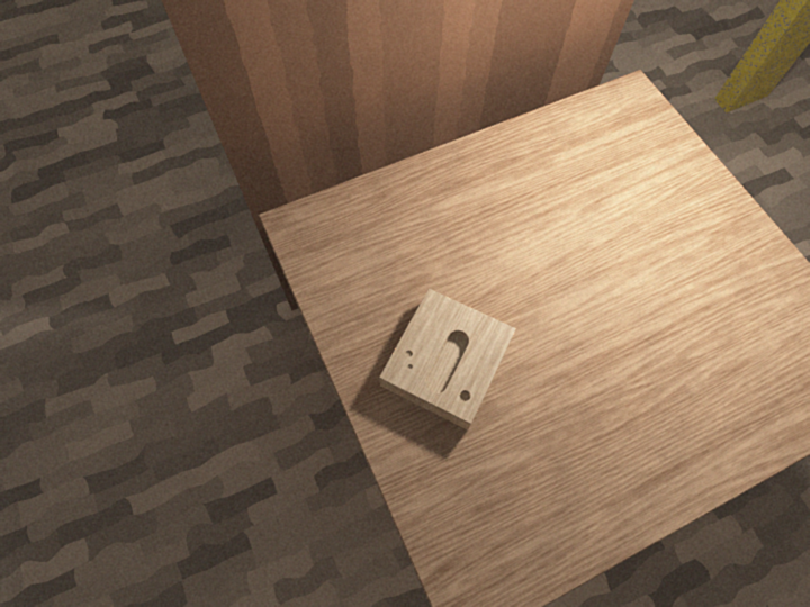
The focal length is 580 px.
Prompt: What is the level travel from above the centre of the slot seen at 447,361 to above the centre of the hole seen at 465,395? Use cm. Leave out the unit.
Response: 6

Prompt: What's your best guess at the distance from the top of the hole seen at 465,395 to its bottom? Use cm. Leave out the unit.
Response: 1

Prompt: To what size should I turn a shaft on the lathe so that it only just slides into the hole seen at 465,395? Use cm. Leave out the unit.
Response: 2

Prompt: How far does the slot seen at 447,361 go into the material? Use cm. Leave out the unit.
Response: 2

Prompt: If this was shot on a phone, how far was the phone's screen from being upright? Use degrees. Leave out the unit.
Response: 65

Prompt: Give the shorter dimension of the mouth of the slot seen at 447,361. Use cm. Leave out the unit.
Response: 3

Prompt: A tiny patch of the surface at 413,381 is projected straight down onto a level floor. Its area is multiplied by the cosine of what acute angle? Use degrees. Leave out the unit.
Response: 0

